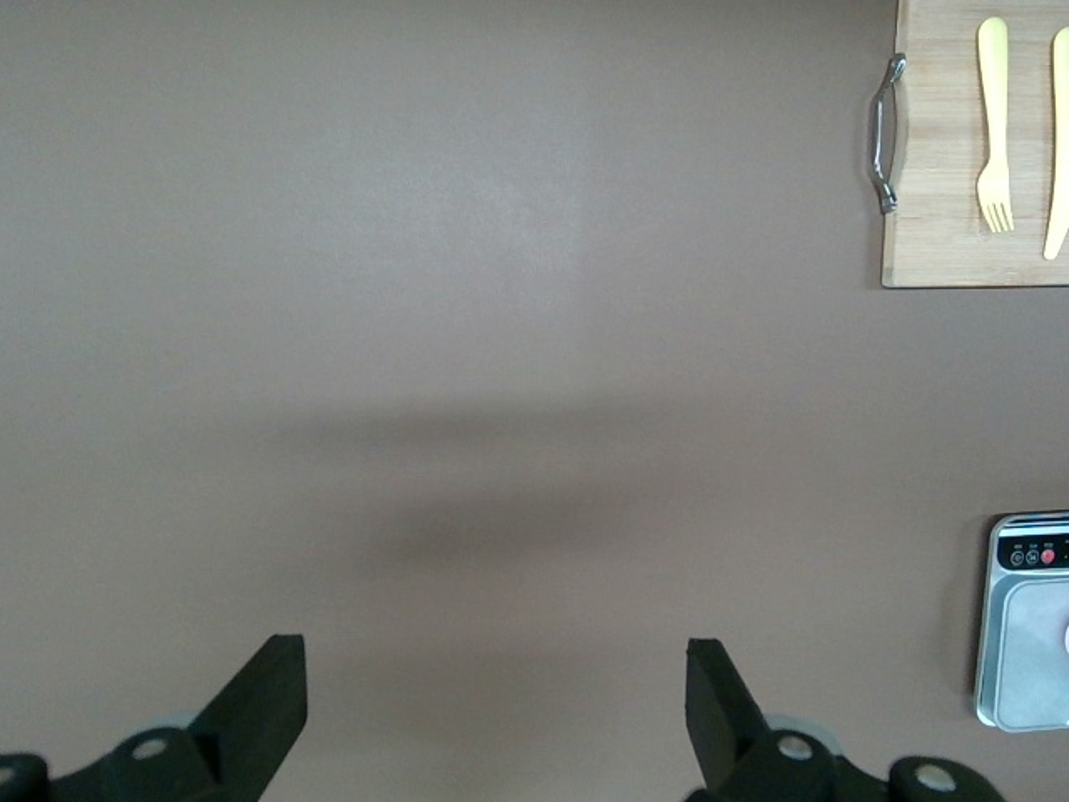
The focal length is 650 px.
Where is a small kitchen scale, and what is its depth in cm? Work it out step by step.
Position in the image: (1023, 660)
Edges: (1022, 513), (1022, 730)
Span in the image = 730 - 513 = 217 px
True span ~ 19.9 cm
Distance = focal length * true span / span in the image = 650 * 19.9 / 217 = 59.6 cm
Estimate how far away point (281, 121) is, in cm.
46.3
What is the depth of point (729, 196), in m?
0.504
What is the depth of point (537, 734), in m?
0.565
